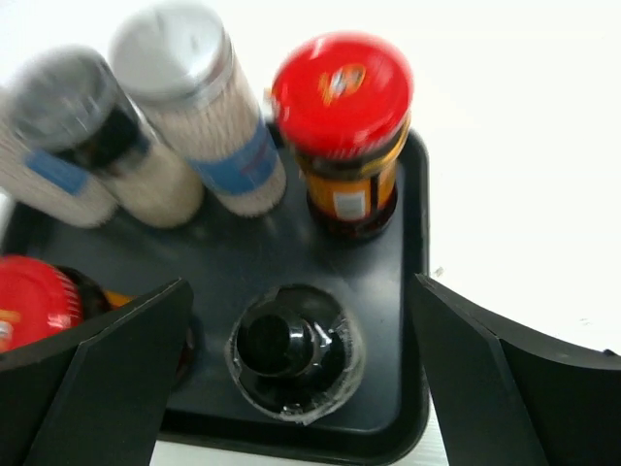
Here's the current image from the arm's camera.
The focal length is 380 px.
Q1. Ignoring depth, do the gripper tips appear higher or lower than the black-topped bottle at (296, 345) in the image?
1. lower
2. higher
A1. 2.

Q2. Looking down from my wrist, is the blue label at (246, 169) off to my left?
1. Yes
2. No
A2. 1.

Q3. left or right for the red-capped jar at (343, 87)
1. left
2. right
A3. 2.

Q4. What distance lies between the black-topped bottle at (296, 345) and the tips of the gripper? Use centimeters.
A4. 2.2 centimeters

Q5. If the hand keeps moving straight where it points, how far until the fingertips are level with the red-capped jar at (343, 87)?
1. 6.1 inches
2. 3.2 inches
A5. 2.

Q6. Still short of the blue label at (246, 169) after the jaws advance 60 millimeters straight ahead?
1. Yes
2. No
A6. 1.

